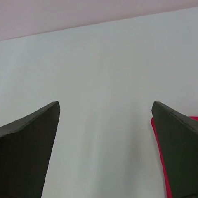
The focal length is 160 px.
point <27, 25> depth estimate ... 59 cm
nearest pick (point <96, 33>, point <134, 129>) ... point <134, 129>
point <112, 135> distance to camera ... 31 cm
Distance (point <134, 129>, point <17, 87>) ... 36 cm
depth at point <17, 87> ... 46 cm
camera range to point <104, 131> ... 32 cm
point <74, 188> depth (from camera) ... 28 cm
